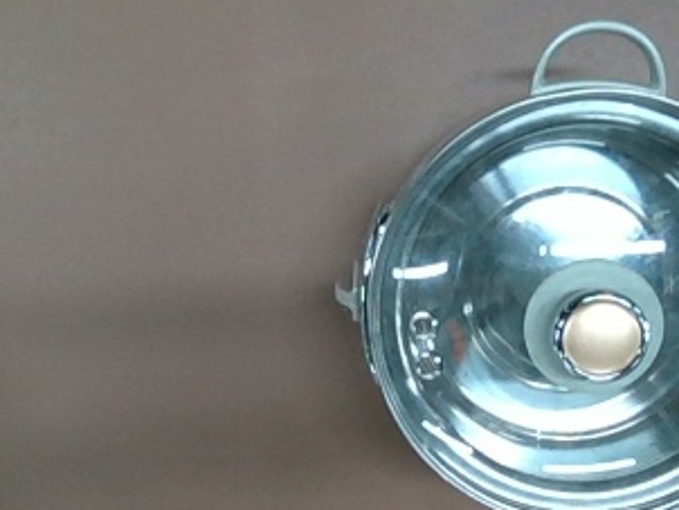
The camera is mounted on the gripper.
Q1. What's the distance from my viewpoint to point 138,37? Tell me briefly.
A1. The camera's distance to point 138,37 comes out to 616 millimeters.

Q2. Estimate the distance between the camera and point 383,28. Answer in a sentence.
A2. In this image, the depth of point 383,28 is roughly 592 millimeters.

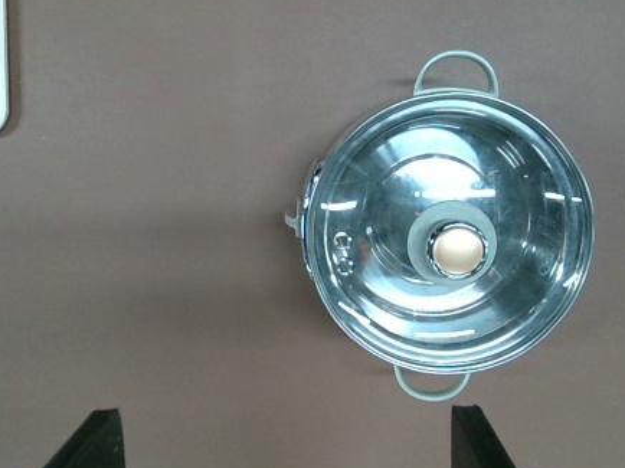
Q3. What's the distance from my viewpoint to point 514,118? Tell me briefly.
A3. The camera's distance to point 514,118 comes out to 459 millimeters.

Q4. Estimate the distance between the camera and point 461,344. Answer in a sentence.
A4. In this image, the depth of point 461,344 is roughly 505 millimeters.

